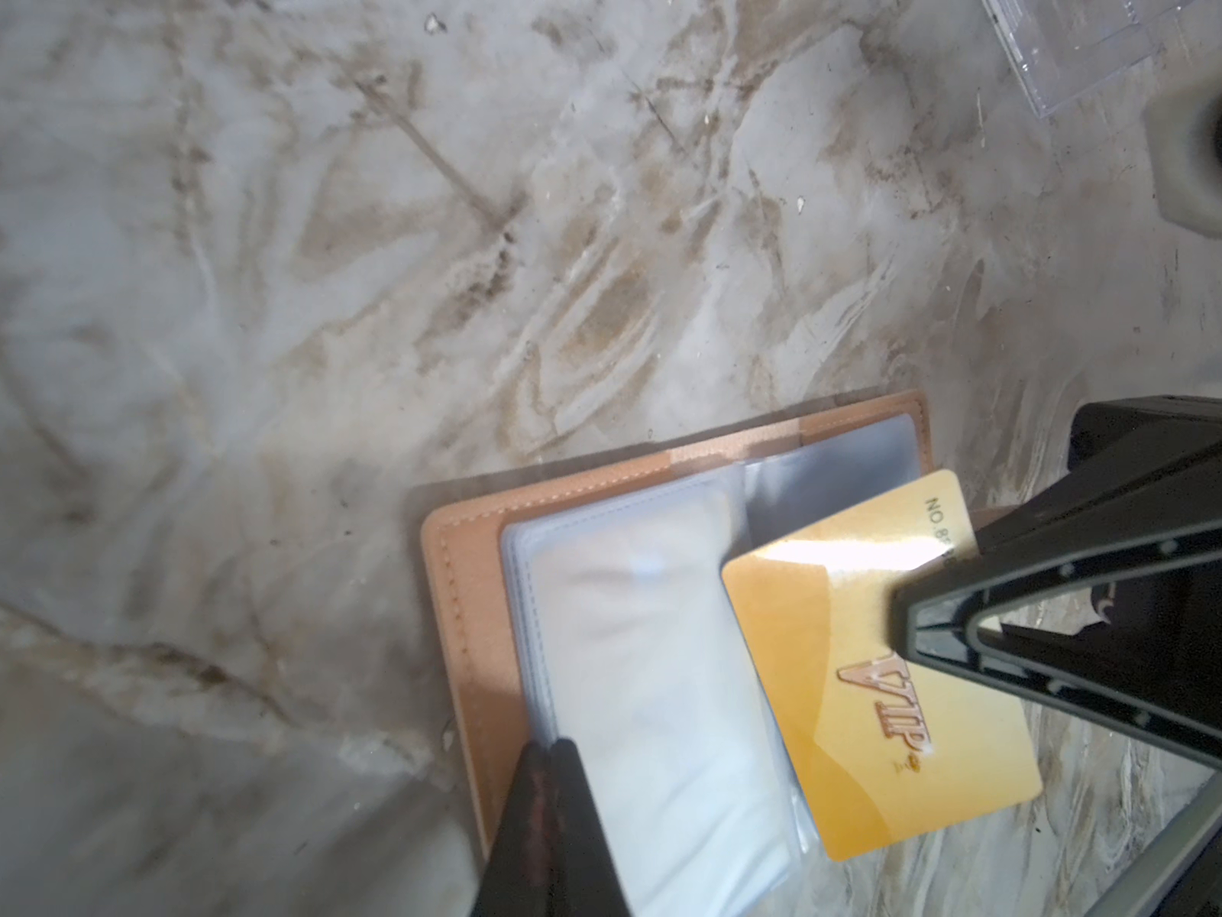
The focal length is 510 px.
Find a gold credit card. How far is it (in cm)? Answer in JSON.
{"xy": [910, 750], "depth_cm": 12.6}
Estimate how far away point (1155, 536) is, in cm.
10.0
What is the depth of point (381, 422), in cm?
9.1
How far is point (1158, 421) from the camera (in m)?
0.128
